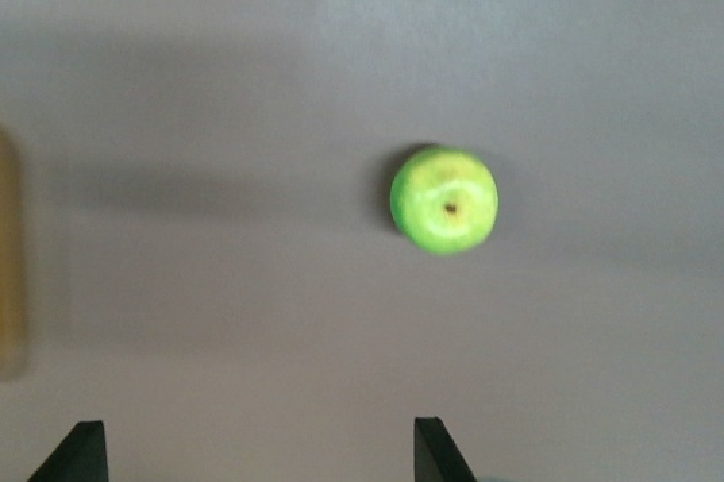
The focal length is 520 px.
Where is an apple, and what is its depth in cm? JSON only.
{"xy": [443, 199], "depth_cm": 37.6}
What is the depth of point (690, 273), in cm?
46.3
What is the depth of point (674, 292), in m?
0.470
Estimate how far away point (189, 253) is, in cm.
46.1
